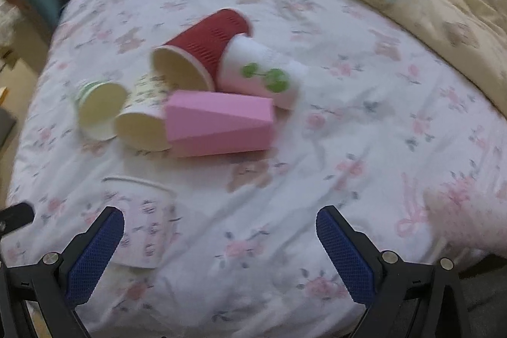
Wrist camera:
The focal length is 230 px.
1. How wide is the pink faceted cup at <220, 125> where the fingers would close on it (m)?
approx. 0.058 metres
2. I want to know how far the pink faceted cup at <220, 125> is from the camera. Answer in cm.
approx. 20.3 centimetres
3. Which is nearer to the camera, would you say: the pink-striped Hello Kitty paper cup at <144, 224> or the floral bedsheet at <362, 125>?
the pink-striped Hello Kitty paper cup
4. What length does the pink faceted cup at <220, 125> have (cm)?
approx. 9.6 centimetres
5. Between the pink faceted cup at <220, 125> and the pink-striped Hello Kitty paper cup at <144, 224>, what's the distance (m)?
approx. 0.105 metres
